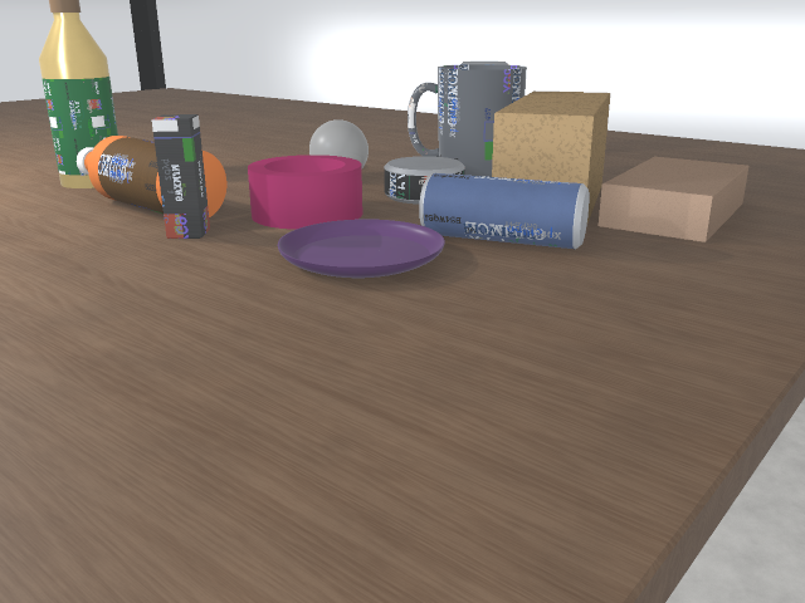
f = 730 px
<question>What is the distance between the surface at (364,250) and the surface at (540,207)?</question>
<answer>about 144 mm</answer>
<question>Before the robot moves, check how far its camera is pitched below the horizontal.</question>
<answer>about 21°</answer>
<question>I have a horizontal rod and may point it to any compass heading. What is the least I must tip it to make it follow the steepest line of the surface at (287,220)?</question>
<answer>about 90°</answer>
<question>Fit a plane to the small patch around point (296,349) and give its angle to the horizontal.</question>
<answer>about 0°</answer>
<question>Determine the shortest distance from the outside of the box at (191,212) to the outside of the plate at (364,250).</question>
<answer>about 88 mm</answer>
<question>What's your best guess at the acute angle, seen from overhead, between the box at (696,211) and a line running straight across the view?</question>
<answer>about 56°</answer>
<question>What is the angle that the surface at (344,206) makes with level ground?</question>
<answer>about 90°</answer>
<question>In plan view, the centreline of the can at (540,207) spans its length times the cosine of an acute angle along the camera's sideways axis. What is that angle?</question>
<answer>about 21°</answer>
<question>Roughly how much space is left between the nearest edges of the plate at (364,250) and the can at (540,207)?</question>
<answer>about 5 mm</answer>
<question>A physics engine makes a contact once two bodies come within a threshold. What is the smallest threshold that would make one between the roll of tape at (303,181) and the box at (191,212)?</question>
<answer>about 43 mm</answer>
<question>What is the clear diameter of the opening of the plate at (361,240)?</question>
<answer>about 128 mm</answer>
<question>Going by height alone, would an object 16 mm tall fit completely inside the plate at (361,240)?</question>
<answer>no</answer>
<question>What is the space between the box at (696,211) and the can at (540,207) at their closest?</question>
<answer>about 46 mm</answer>
